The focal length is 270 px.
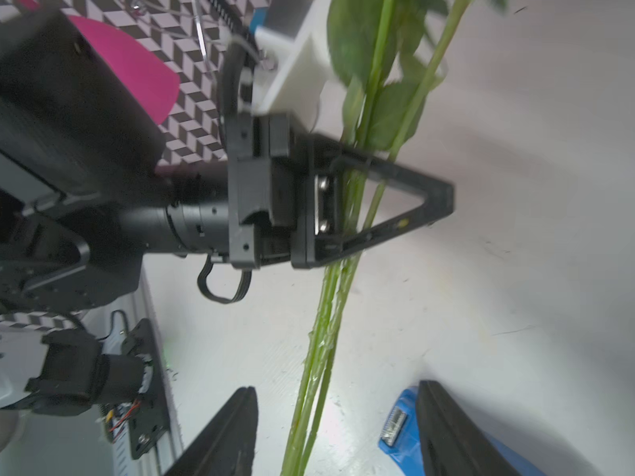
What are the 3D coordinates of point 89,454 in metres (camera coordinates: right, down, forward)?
(-0.389, 0.343, 0.430)

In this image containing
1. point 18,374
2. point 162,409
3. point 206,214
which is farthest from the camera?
point 162,409

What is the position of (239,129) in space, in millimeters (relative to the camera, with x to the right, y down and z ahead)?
(-34, -45, 117)

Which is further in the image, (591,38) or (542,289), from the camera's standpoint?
(591,38)

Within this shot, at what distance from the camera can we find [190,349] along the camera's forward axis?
1.248ft

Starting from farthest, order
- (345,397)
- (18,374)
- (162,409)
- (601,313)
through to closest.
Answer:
(162,409)
(18,374)
(345,397)
(601,313)

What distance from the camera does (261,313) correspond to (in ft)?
1.132

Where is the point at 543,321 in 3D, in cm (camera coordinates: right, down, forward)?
(17.5, 6.0, 21.3)

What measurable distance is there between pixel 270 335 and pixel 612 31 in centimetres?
47.3

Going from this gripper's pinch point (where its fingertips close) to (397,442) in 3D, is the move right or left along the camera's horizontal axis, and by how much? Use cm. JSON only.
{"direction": "right", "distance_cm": 6.5}

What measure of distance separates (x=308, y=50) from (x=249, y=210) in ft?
0.308

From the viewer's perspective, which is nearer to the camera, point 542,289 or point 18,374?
point 542,289

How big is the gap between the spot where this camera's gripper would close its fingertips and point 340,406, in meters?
0.189

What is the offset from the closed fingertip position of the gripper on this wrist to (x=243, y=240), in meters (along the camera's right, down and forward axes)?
(-0.034, -0.051, 0.024)

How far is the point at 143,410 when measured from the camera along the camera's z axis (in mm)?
390

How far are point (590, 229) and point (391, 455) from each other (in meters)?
0.236

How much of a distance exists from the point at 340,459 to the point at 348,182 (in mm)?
232

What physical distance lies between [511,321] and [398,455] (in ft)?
0.451

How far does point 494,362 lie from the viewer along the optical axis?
0.216 metres

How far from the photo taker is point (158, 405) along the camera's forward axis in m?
0.378

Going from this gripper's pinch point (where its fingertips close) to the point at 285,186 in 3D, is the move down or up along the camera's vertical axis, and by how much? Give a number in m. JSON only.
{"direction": "up", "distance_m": 0.075}

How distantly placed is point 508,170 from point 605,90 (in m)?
0.109

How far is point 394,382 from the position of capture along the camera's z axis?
0.796 ft

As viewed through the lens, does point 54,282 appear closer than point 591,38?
Yes

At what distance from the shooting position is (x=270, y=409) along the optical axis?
288mm

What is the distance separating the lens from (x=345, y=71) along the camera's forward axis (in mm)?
142

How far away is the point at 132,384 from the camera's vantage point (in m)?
0.394
